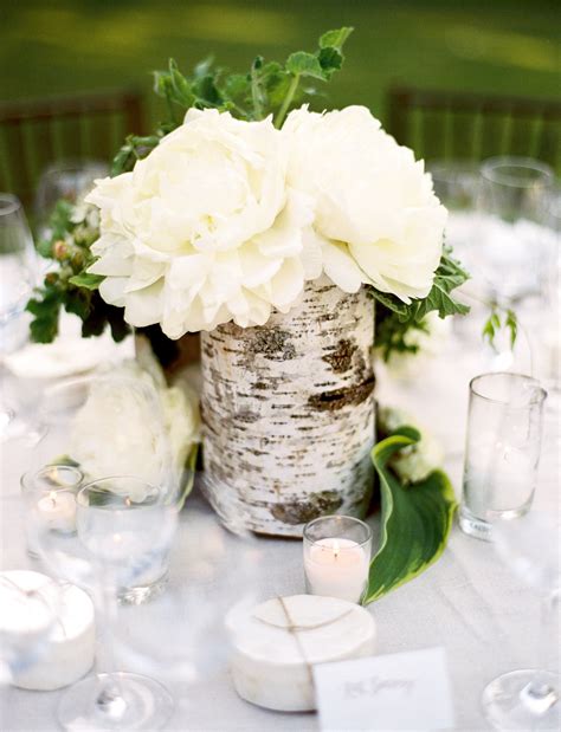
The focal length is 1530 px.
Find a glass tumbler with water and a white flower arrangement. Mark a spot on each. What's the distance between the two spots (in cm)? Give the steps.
Glass tumbler with water: pixel (501, 449), depth ≈ 125.4 cm
White flower arrangement: pixel (264, 220), depth ≈ 110.2 cm
Difference across the image ≈ 26.0 cm
Depth difference = 125.4 − 110.2 = 15.2 cm
Straight-line distance = √(difference across the image² + depth difference²) = √(26.0² + 15.2²) = 30.1 cm
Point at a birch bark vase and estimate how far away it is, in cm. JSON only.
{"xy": [291, 413], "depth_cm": 120.0}
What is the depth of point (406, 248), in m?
1.142
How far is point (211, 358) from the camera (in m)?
1.216
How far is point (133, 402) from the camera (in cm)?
120.9
